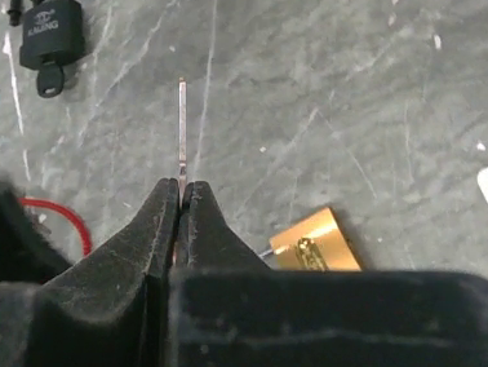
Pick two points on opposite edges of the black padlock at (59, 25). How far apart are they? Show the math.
Real span ≈ 5.3 cm
Opposite edges: (22, 36), (82, 20)
Span in the image = √((82 − 22)² + (36 − 20)²) = 62 px
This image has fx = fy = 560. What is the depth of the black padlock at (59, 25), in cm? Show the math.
Distance from the camera = focal length × real span ÷ span in the image = 560 × 5.3 ÷ 62 = 47.9 cm
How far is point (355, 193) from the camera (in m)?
0.35
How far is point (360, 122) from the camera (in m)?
0.35
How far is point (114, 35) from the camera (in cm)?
45.7
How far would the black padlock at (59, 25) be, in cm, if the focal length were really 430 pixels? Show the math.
Distance from the camera = focal length × real span ÷ span in the image = 430 × 5.3 ÷ 62 = 36.8 cm
